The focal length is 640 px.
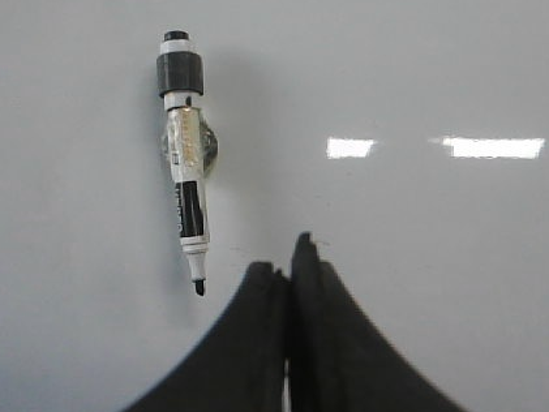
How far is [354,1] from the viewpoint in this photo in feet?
1.177

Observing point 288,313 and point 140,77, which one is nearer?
point 288,313

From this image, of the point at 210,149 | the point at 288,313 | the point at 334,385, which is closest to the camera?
the point at 334,385

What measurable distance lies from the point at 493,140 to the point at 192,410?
0.319 meters

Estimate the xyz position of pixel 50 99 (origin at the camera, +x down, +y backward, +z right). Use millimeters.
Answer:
(-60, -363, -126)

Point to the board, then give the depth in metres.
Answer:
(501, 22), 0.356 metres

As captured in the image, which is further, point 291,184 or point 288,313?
point 291,184

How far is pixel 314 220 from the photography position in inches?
14.12

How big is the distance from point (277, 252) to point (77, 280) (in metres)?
0.112

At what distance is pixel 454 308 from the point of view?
0.356 m

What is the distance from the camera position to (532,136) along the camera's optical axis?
355 mm

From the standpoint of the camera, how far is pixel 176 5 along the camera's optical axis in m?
0.363

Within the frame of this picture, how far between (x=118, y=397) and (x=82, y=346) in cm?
3.4

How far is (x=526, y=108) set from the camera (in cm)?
35.5

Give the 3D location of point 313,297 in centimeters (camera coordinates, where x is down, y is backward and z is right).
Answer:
(1.5, -10.6, 0.6)

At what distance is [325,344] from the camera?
9.0 centimetres

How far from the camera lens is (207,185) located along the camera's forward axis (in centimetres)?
36.0

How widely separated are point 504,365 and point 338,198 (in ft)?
0.420
